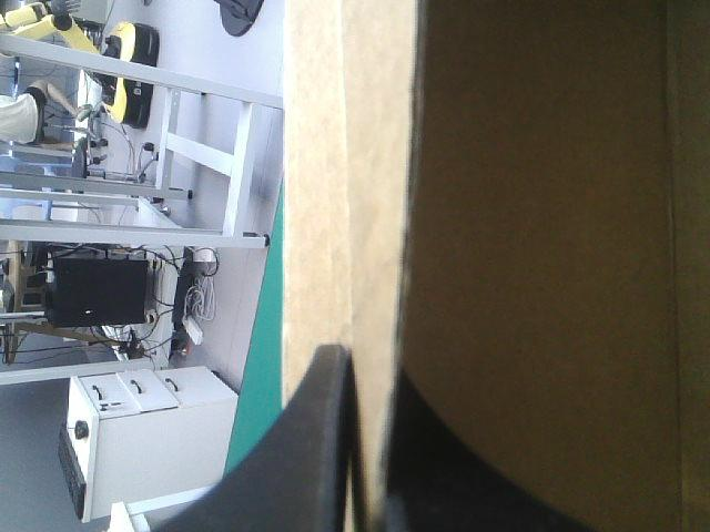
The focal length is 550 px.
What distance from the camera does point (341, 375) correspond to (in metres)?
0.100

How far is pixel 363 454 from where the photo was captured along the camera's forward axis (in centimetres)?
8.5

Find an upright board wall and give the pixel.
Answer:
(334, 222)

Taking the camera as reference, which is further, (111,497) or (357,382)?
(111,497)

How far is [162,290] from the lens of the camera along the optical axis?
2.390 m

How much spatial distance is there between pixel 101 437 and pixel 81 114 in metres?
2.066

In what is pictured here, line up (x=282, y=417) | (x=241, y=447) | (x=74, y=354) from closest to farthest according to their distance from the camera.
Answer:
(x=282, y=417) < (x=241, y=447) < (x=74, y=354)

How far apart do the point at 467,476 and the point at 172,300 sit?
2403 mm

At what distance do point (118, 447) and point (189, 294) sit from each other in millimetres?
720

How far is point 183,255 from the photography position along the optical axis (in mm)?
2311

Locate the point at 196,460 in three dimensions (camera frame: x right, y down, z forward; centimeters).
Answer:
(-54.4, 78.8, 196.0)

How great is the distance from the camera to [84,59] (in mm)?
1319

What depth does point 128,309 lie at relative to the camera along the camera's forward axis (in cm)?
237.1

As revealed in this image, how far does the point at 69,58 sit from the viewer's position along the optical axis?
4.266 ft

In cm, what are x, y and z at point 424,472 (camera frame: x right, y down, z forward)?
(0.9, 3.0, 7.0)

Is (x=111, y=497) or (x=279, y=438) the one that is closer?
(x=279, y=438)

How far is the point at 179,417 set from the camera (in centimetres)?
189.6

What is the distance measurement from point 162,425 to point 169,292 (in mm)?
647
